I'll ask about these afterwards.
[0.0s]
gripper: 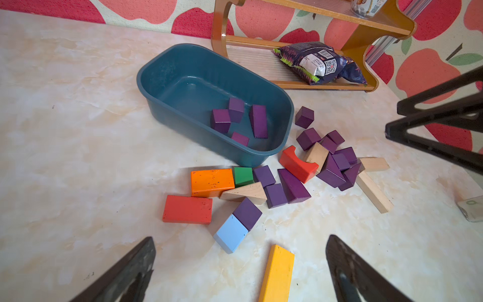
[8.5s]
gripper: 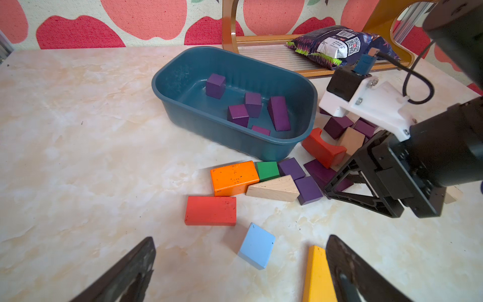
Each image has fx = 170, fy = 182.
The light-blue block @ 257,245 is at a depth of 6.8 inches.
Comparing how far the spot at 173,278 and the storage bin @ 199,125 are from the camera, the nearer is the spot at 173,278.
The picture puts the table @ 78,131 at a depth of 10.4 inches.
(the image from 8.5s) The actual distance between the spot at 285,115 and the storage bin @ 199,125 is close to 6.2 inches.
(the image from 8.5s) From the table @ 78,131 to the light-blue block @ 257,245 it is 12.2 inches.
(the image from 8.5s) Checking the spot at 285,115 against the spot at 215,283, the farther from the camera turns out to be the spot at 285,115.
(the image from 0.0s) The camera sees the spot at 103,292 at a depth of 2.4 inches.
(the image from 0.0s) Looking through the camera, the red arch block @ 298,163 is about 11.0 inches away.
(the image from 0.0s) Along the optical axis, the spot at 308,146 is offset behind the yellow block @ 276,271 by 4.9 inches.
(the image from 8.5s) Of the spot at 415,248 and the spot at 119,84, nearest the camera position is the spot at 415,248.
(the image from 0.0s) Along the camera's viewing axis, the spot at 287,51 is 18.7 inches out.
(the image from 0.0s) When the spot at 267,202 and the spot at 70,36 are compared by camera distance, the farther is the spot at 70,36.
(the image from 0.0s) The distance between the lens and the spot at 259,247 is 9.1 inches.
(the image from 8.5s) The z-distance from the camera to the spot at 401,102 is 6.5 inches.
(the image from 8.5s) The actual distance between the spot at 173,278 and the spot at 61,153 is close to 9.0 inches.
